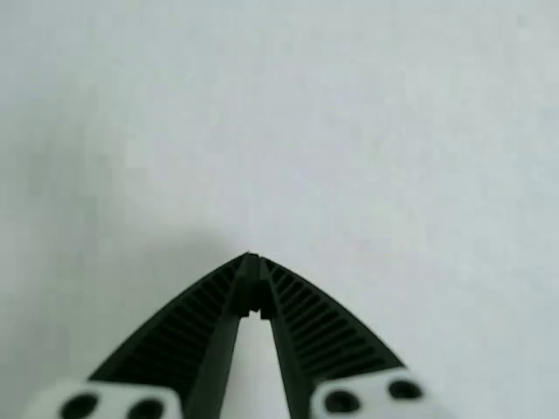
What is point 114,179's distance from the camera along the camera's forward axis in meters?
0.18

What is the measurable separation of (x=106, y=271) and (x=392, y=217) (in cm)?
12.6

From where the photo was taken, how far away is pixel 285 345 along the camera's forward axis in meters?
0.09

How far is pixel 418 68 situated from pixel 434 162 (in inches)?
1.88

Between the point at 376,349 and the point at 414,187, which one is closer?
the point at 376,349

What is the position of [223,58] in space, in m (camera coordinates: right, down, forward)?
(-0.027, -0.072, 0.188)

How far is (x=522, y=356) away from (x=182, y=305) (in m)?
0.15

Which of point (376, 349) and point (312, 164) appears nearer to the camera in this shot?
point (376, 349)

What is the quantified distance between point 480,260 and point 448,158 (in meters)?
0.05

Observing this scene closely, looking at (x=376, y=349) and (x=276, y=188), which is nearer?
(x=376, y=349)

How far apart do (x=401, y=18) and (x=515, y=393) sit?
0.581 ft

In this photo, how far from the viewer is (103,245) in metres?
0.17

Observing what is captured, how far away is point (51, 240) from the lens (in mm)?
173

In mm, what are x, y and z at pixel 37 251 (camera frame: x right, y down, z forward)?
(-105, 18, 172)

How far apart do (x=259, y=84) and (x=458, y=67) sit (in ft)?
0.32

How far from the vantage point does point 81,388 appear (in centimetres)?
7.5

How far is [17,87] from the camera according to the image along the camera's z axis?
186mm

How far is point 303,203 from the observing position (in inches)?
6.84

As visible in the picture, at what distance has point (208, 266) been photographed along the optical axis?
0.542 ft

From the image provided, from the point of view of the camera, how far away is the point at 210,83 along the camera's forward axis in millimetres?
186

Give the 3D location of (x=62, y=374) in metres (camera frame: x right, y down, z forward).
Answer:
(-0.087, 0.066, 0.159)
